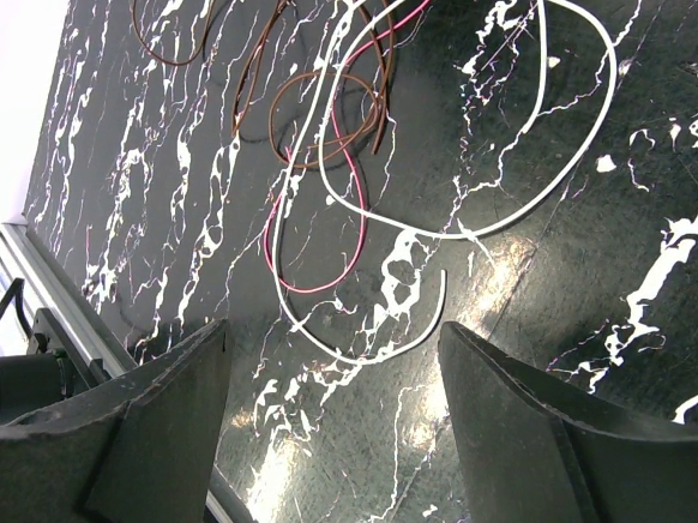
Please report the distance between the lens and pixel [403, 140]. Roughly 23.5 cm from the viewpoint.
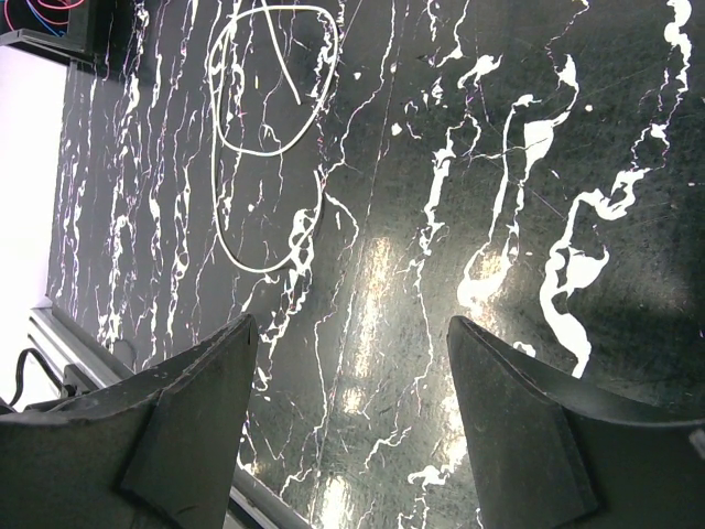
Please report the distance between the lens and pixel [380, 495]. Roughly 24.7 cm from the viewpoint.
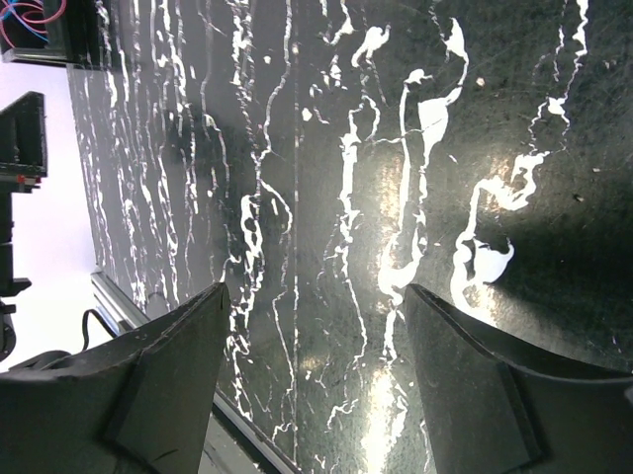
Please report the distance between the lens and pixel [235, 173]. Roughly 28.1 cm from the viewpoint.
